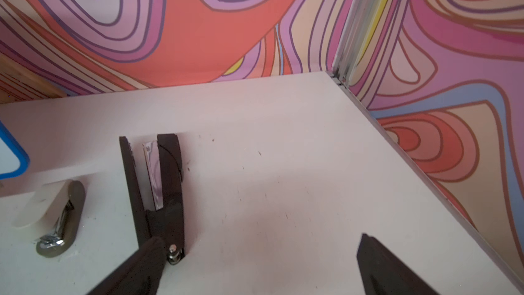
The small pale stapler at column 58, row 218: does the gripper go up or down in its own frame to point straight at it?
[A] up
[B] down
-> B
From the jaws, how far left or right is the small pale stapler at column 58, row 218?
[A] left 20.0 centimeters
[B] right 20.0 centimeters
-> A
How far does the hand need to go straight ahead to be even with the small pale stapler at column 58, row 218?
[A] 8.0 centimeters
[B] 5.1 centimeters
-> A
